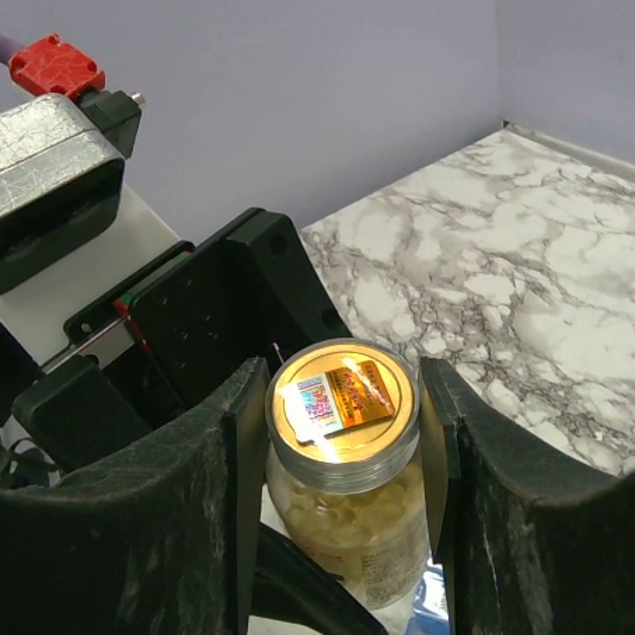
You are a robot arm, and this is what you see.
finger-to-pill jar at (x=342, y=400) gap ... 13 mm
